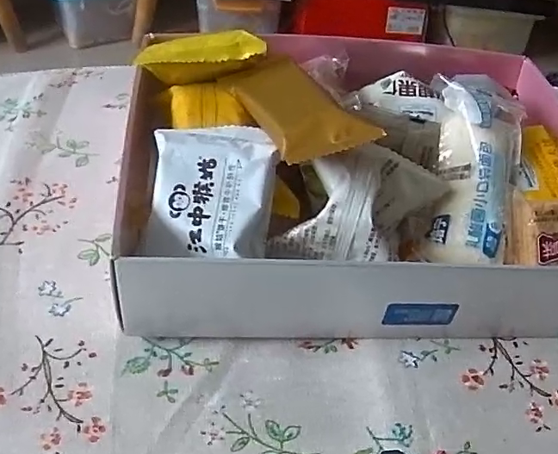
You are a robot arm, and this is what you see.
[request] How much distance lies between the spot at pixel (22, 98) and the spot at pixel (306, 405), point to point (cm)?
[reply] Best guess: 28.2 centimeters.
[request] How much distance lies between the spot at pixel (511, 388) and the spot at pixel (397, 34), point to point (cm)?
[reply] Best guess: 95.9 centimeters.
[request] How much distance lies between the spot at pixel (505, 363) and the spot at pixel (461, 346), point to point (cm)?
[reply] Best guess: 2.2 centimeters.
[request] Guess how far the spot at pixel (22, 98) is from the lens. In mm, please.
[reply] I'd estimate 399 millimeters.
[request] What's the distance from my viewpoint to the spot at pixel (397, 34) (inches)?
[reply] That's 44.0 inches.
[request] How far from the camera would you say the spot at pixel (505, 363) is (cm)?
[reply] I'd say 27.1 centimeters.
